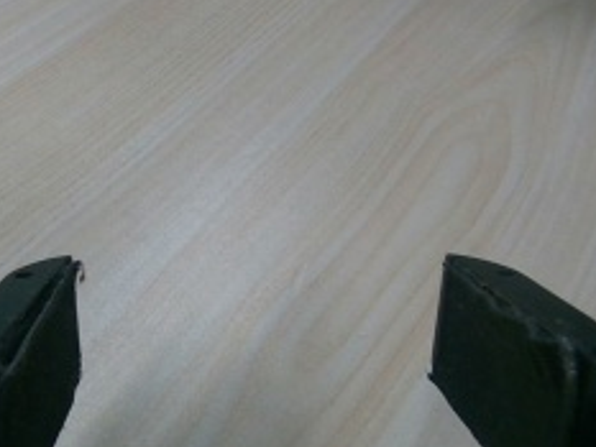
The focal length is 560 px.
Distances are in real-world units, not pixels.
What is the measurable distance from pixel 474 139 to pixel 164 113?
102mm

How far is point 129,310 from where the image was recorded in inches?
5.21

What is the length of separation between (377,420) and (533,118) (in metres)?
0.127

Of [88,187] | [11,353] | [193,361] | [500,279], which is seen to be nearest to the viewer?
[11,353]

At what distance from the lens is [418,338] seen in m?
0.146

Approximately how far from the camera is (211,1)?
0.209 m

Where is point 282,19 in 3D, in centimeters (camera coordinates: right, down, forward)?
(-0.7, -7.6, 21.1)

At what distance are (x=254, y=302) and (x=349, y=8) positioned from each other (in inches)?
5.32

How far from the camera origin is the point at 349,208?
0.166 metres

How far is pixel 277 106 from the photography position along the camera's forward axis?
0.185 metres

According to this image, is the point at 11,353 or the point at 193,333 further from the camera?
the point at 193,333

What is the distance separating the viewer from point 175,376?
126mm

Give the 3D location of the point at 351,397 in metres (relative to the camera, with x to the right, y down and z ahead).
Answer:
(0.012, 0.041, 0.133)

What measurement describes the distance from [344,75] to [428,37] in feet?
0.145

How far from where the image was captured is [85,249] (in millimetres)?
139

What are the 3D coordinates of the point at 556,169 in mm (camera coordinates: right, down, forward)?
(82, -17, 194)

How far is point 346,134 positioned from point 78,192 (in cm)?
8.6

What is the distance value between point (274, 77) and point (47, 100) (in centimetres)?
7.5

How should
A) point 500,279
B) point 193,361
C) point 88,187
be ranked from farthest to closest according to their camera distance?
1. point 88,187
2. point 193,361
3. point 500,279

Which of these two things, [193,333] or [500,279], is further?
[193,333]

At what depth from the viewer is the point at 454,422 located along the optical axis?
136mm

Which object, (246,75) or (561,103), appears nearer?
(246,75)

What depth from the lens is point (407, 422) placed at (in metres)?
0.133
